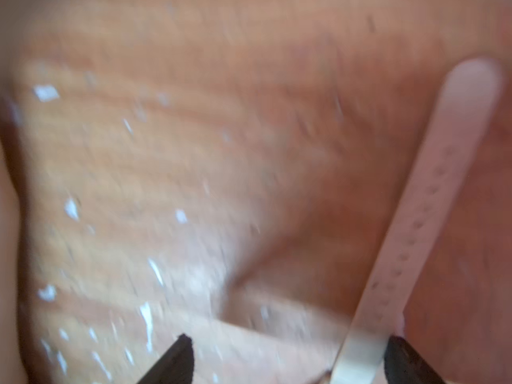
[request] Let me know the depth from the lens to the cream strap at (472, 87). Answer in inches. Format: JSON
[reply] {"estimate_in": 3.0}
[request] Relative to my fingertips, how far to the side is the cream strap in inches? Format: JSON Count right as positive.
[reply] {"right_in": 2.0}
